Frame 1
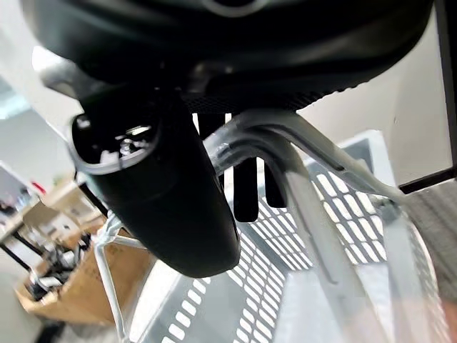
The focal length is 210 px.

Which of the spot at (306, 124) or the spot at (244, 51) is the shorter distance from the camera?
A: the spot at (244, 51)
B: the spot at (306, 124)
A
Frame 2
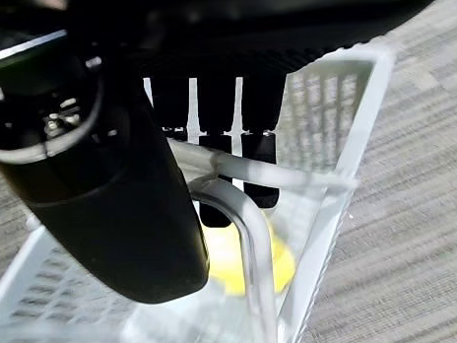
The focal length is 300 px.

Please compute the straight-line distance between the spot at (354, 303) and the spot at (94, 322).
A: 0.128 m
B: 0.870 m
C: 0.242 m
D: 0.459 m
D
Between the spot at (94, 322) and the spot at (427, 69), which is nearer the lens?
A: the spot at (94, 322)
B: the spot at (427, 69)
A
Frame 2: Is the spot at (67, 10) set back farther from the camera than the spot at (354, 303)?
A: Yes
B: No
B
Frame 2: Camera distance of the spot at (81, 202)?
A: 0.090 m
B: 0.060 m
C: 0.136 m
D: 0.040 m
B
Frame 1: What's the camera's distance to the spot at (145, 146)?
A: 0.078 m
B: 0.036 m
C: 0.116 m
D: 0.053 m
D
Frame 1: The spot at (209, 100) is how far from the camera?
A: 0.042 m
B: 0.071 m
B
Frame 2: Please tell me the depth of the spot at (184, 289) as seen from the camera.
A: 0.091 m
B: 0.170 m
A
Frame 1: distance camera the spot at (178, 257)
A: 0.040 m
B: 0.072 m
B
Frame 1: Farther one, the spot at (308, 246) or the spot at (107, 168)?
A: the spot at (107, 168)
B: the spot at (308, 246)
B
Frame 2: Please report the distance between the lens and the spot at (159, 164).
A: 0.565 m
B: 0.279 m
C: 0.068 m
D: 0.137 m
C
